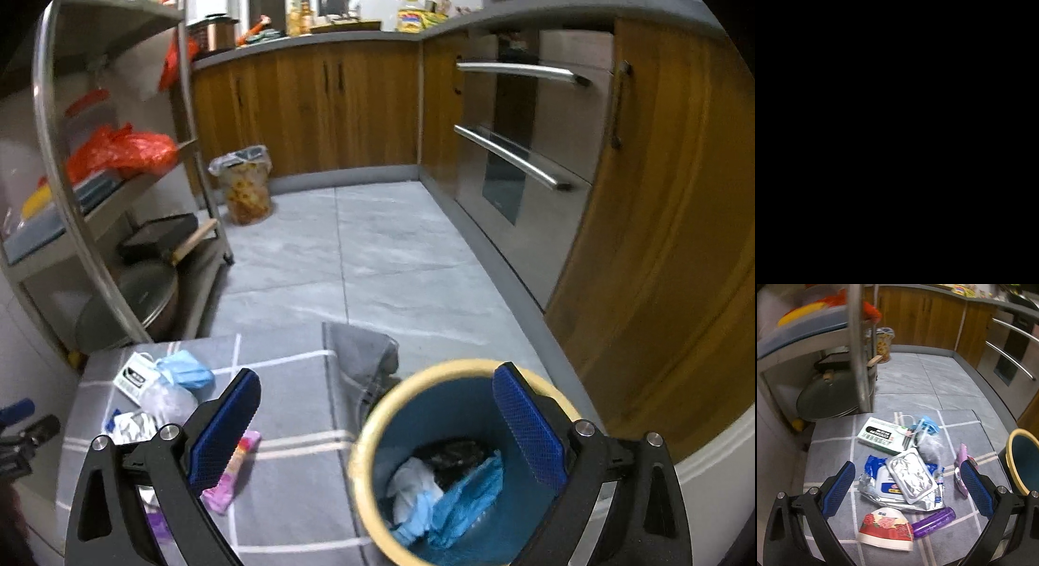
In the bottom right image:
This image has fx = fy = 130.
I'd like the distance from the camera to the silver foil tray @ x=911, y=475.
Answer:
~0.232 meters
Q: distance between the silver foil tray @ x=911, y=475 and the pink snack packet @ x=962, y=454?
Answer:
~0.127 meters
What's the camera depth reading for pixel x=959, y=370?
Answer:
~1.135 meters
